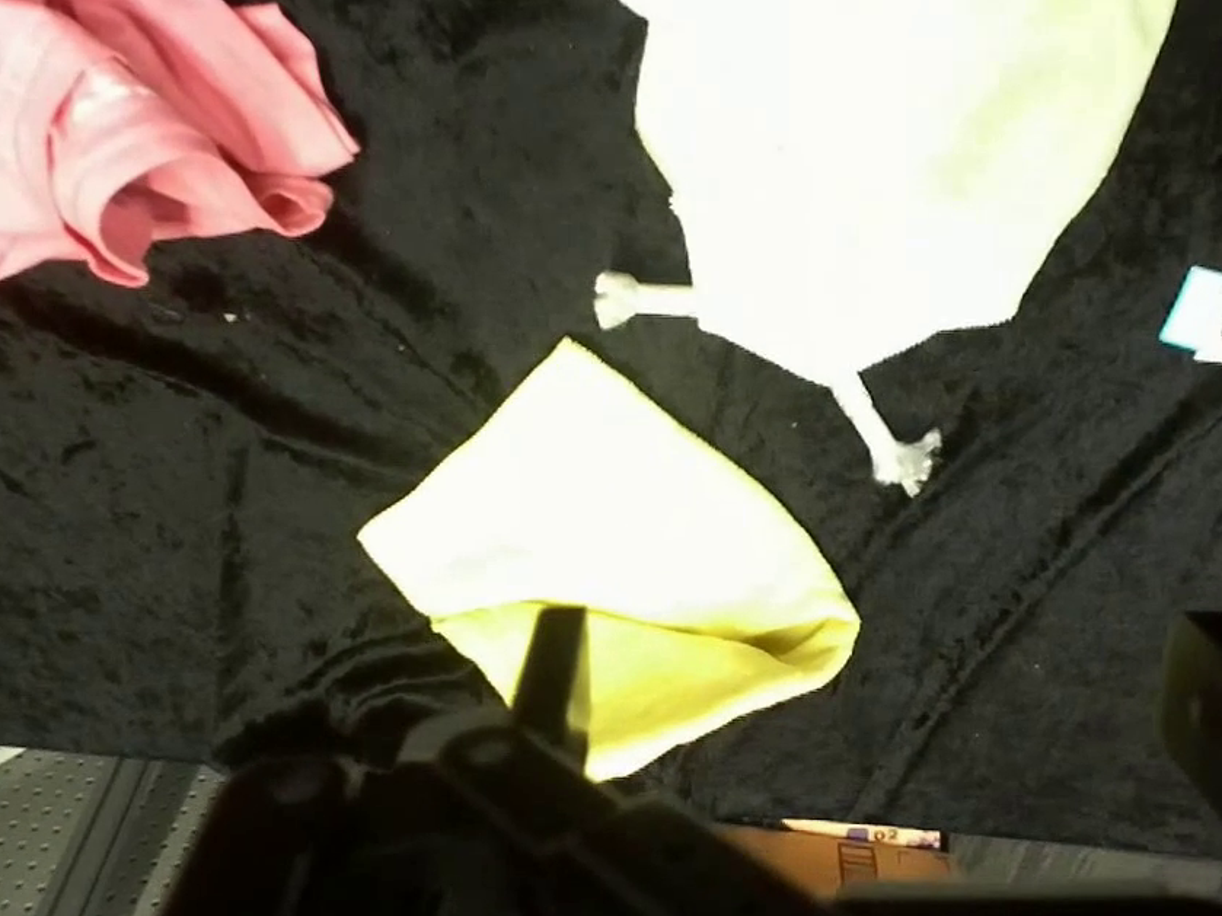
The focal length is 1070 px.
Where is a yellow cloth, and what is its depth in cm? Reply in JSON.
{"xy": [586, 508], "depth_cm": 49.5}
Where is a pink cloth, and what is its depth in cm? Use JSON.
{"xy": [54, 111], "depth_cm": 34.7}
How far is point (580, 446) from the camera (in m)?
0.479
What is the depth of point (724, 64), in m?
0.335
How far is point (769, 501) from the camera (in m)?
0.493
